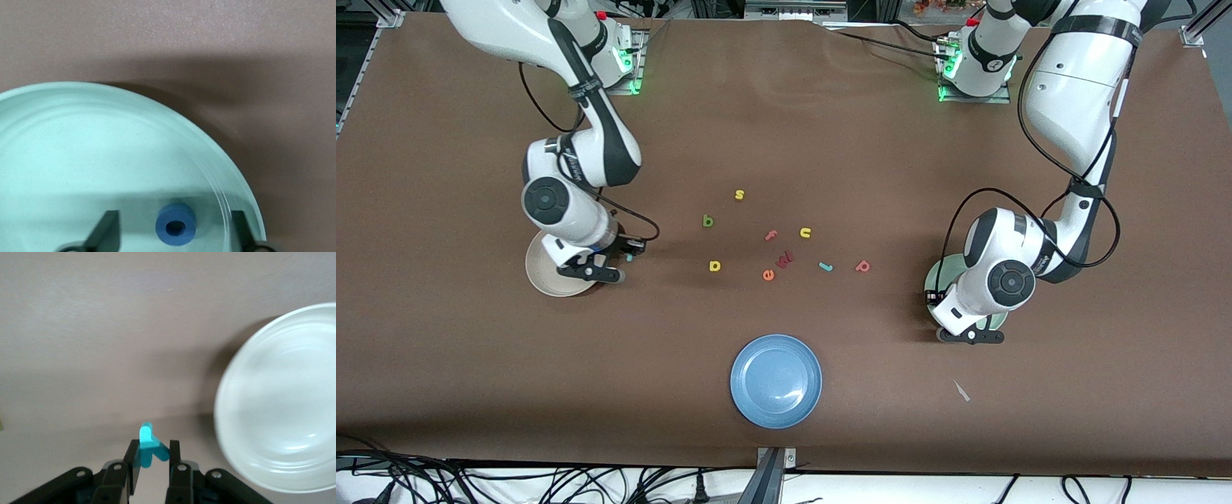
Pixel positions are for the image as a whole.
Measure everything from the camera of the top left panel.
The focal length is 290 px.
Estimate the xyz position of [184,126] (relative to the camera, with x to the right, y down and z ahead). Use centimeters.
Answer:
(0.9, 0.0, 14.6)

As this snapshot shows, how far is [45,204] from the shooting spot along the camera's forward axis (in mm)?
185

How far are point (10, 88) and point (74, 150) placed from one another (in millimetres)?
53

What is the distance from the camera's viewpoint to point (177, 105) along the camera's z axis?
0.544 ft

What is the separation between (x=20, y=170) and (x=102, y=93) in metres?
0.075

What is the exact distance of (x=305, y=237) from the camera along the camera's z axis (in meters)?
0.178

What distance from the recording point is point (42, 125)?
165 mm

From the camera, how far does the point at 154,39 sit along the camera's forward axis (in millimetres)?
158

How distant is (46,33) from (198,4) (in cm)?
8.6

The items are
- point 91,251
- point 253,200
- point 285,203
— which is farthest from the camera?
point 285,203

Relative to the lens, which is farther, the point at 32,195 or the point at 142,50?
the point at 32,195

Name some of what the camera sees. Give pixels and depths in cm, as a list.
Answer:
- green plate (63, 155): 17.4 cm

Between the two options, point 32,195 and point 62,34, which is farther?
point 32,195

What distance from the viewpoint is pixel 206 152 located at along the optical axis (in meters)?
0.153

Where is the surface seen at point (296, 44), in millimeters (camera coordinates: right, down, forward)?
(69, -44, 149)

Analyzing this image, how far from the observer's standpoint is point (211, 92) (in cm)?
16.1

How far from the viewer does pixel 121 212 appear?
18.2 centimetres

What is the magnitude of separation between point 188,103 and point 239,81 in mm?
31
